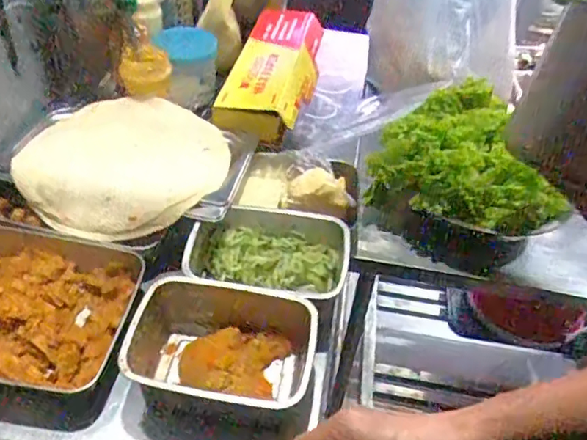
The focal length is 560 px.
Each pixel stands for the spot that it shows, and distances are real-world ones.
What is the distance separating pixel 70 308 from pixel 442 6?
734mm

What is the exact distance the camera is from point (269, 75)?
3.024 ft

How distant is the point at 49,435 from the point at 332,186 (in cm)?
44.6

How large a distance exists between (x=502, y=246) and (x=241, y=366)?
0.388m

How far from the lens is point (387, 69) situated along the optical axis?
1039mm

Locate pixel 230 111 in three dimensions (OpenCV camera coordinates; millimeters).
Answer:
(-92, -159, 817)

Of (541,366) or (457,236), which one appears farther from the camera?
(541,366)

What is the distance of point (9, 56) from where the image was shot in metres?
0.753

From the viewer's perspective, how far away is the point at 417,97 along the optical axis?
36.90 inches

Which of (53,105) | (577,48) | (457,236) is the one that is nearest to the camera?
(577,48)

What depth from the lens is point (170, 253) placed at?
27.06 inches

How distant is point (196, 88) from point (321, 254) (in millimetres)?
459

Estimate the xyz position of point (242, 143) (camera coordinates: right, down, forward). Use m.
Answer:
(-0.076, -0.114, 0.833)

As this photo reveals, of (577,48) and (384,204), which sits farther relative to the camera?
(384,204)

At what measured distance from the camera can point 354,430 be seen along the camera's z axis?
388 millimetres

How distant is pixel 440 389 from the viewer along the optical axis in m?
1.339

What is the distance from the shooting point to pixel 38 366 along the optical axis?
592 millimetres

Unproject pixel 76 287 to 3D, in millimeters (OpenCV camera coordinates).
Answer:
(-263, 82, 670)

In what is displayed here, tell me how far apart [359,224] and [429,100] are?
0.686ft

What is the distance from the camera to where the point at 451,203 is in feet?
2.369

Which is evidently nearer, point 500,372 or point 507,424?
point 507,424

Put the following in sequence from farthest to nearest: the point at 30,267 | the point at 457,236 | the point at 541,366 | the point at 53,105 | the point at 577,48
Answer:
the point at 541,366 → the point at 53,105 → the point at 457,236 → the point at 30,267 → the point at 577,48

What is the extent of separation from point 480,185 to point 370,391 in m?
0.751
